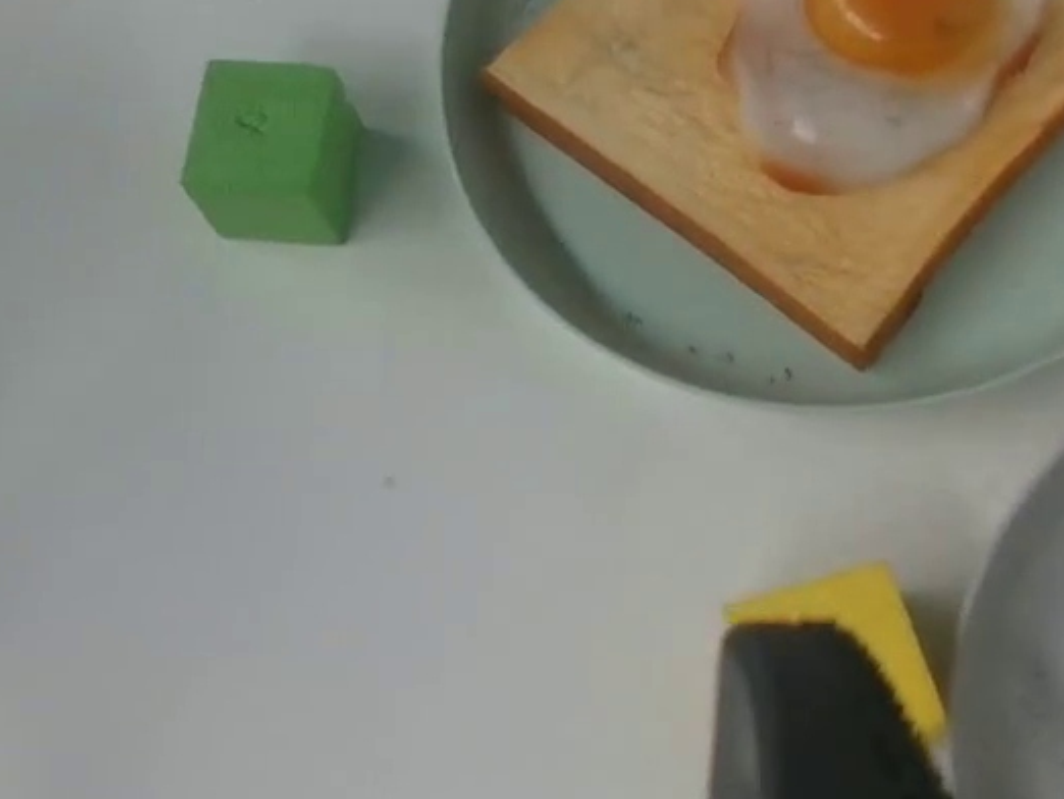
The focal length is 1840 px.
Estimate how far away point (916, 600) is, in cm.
40.5
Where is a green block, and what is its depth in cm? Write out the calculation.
Pixel: (272, 147)
Edges: (265, 242), (281, 61)
Span in the image = sqrt((281 - 265)**2 + (242 - 61)**2) = 182 px
True span ~ 4.6 cm
Depth = focal length * true span / span in the image = 1840 * 4.6 / 182 = 46.5 cm
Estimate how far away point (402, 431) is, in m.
0.451
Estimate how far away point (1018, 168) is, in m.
0.419
